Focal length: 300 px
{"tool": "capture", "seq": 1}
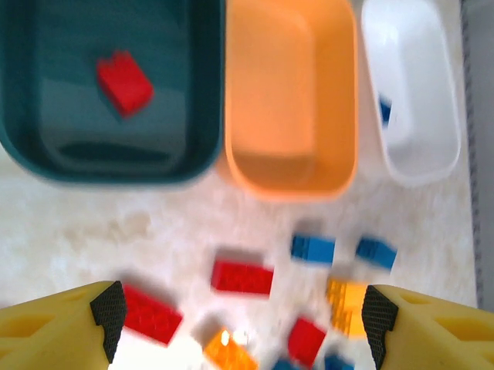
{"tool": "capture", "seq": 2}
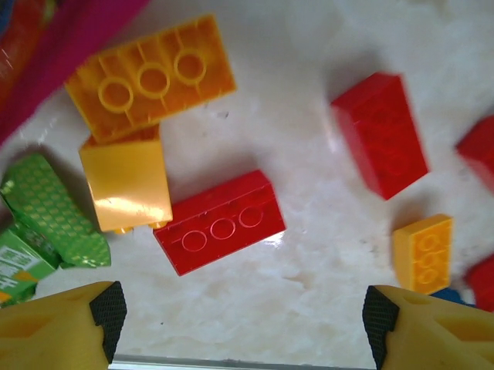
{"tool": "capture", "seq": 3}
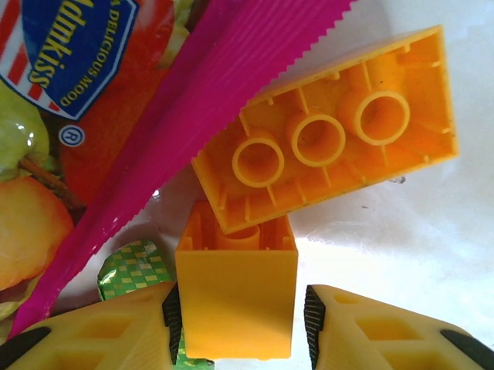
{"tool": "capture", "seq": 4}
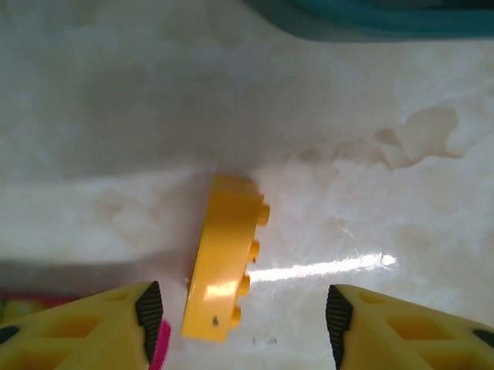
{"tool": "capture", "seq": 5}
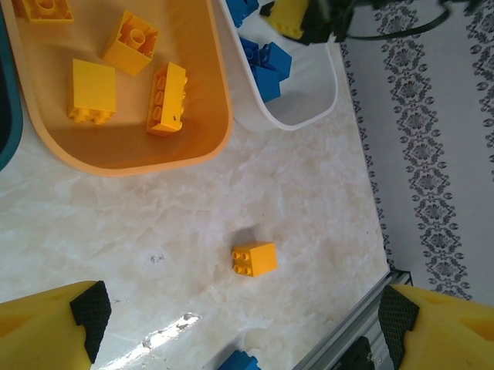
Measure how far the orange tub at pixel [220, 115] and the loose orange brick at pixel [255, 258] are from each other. about 16 centimeters
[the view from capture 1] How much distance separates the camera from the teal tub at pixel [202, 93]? about 30 centimeters
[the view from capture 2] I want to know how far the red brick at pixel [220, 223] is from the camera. about 16 centimeters
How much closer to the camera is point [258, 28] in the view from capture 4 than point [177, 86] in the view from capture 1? 19 centimeters
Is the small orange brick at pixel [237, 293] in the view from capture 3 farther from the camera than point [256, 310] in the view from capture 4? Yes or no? no
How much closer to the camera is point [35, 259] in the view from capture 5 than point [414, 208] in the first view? 24 centimeters
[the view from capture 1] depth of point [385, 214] about 45 centimeters
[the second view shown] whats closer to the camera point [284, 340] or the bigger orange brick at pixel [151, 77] the bigger orange brick at pixel [151, 77]
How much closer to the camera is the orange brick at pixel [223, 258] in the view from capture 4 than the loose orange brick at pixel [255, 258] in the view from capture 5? 22 centimeters
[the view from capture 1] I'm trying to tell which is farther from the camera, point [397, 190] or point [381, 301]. point [397, 190]
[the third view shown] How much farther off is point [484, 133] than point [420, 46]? about 3 centimeters
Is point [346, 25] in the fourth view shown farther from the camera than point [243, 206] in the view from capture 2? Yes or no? no
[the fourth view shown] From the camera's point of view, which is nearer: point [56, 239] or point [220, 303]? point [220, 303]
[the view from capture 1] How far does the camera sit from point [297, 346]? about 35 centimeters
